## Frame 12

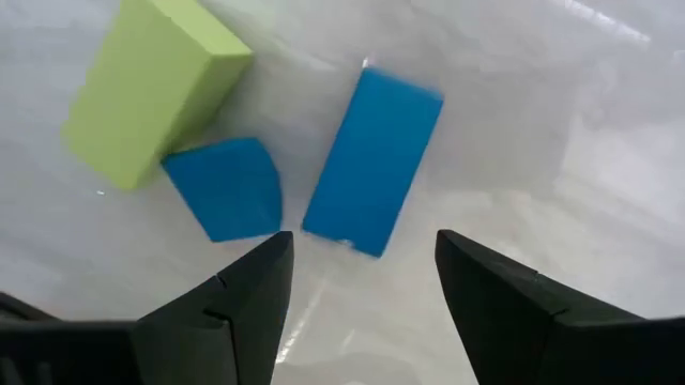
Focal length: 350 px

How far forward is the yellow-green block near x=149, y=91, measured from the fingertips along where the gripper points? ~1.5 centimeters
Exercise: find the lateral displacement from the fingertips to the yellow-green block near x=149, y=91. 6.9 centimeters to the left
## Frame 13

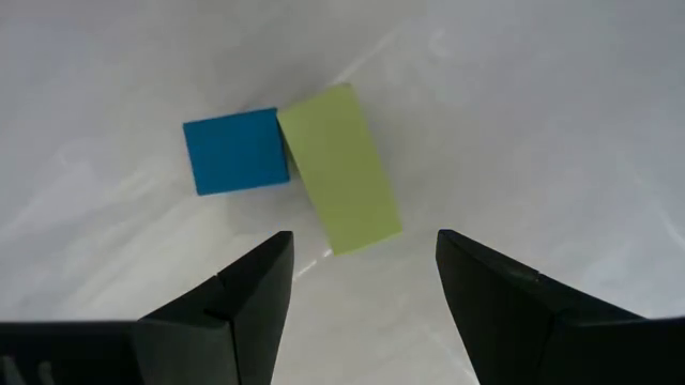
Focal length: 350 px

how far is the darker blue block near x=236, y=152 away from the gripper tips ~6.4 centimeters
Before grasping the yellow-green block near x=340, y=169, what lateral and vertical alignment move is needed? 1.0 centimeters to the left and 1.8 centimeters up
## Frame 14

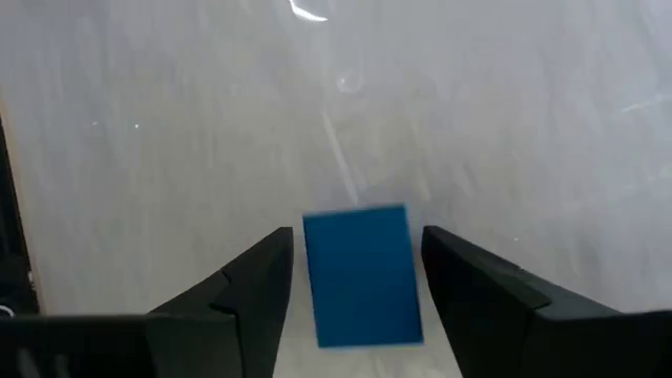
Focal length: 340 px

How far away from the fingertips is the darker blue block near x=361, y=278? ~2.1 centimeters
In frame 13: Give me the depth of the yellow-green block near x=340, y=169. ~13.1 centimeters
